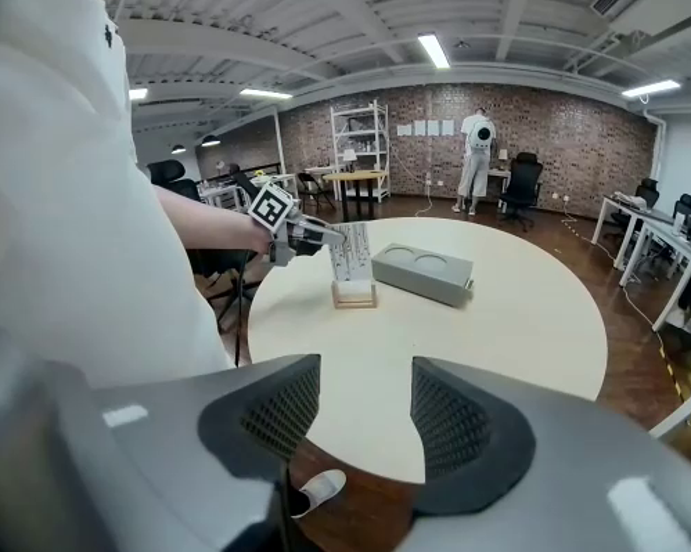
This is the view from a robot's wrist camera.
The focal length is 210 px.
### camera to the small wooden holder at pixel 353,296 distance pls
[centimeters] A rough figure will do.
51

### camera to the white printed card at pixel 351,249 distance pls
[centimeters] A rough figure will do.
44

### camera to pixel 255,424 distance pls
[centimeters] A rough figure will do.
7

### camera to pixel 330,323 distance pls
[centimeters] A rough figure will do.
46

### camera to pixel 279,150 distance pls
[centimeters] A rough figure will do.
478

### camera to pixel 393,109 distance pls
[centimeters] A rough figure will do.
327

